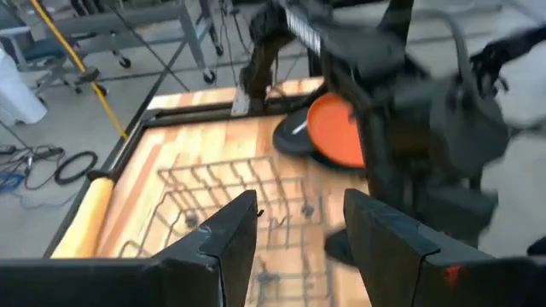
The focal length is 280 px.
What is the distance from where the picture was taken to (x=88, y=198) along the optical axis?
24.71 inches

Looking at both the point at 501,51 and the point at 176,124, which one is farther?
the point at 176,124

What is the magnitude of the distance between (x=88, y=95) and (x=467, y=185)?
3.442m

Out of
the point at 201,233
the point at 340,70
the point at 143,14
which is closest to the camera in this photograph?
the point at 201,233

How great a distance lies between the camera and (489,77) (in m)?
0.704

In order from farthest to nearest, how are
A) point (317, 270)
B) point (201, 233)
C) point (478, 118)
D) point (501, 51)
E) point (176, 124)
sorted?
point (176, 124) → point (501, 51) → point (317, 270) → point (478, 118) → point (201, 233)

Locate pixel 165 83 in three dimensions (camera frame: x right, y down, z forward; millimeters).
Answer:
(-1120, -737, 2800)

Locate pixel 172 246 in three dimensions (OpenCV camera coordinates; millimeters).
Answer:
(-23, 20, 63)

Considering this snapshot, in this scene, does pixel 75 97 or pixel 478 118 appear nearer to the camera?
pixel 478 118

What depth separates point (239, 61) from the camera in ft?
9.307

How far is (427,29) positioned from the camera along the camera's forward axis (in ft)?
8.757

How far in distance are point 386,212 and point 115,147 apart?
2467 millimetres

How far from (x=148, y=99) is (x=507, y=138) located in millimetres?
2859

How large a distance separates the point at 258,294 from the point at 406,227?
45.7cm

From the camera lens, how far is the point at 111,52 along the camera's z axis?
3.492 metres

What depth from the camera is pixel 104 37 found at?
8.971 feet

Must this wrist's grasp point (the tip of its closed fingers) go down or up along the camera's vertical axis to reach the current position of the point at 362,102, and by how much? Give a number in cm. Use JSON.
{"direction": "up", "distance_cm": 7.0}

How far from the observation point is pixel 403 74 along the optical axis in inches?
10.98

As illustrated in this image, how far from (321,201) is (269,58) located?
314 millimetres

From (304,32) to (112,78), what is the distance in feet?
11.028

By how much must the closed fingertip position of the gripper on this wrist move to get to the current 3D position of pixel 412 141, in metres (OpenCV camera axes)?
(0.107, -0.031, 0.126)

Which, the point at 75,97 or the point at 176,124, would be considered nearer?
the point at 176,124

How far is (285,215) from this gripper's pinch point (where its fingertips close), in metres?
0.477

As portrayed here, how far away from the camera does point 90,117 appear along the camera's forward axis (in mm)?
2563

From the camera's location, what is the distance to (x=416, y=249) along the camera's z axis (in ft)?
0.203

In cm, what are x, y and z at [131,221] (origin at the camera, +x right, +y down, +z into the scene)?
(-32.1, 14.5, 61.5)

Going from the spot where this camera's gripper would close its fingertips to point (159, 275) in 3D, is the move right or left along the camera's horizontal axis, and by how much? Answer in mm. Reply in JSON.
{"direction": "left", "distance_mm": 25}
